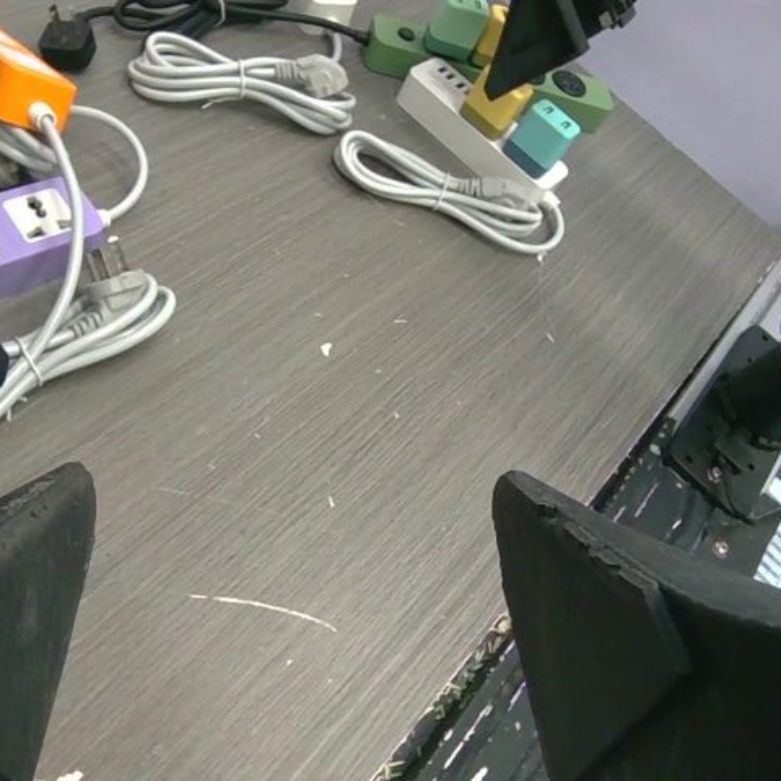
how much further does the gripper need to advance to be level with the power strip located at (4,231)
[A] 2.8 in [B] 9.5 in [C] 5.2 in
B
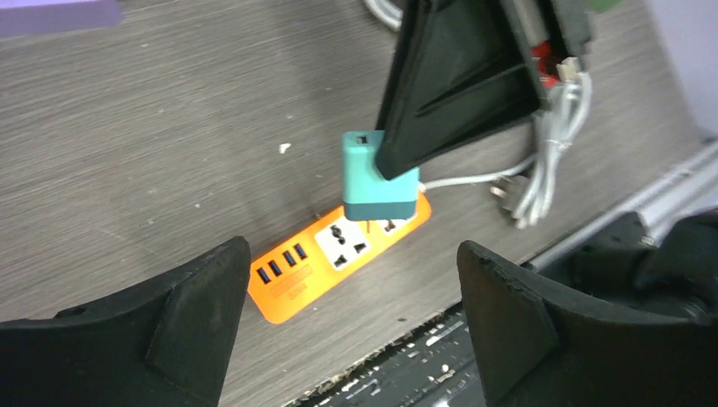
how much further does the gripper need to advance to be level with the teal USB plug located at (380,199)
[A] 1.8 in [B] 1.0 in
A
